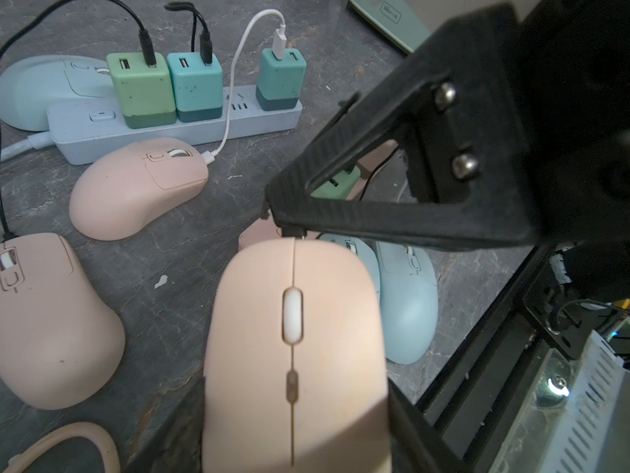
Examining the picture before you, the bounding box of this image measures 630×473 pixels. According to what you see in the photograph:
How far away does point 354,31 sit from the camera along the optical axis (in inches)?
18.73

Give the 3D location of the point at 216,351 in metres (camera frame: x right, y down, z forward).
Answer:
(-0.031, 0.033, 0.080)

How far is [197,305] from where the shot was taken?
0.199m

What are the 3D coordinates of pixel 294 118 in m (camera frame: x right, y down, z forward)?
(-0.025, -0.126, 0.303)

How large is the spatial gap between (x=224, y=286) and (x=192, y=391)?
0.031m

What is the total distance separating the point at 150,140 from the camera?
21.6 centimetres

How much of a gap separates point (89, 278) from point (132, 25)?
1.015 feet

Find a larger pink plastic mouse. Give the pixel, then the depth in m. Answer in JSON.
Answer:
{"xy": [35, 319], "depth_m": 0.134}

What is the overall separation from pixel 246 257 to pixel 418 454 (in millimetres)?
69

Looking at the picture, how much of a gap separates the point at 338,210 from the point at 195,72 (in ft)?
0.626

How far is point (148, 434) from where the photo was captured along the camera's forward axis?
15.7cm

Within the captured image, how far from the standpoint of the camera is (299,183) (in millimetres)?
96

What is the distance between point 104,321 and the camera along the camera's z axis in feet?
0.517

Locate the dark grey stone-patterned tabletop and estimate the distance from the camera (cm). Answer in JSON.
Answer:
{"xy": [170, 255], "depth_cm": 20.8}

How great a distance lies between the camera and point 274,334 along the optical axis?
7.9 cm

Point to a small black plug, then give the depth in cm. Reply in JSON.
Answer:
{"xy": [295, 233], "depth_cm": 10.0}

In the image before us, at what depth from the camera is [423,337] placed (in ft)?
0.730

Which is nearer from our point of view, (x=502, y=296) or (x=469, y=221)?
(x=469, y=221)

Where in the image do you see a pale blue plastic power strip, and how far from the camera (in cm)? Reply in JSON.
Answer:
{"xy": [180, 127], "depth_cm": 23.4}

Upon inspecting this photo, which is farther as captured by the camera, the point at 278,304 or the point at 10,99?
the point at 10,99

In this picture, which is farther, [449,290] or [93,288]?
[449,290]
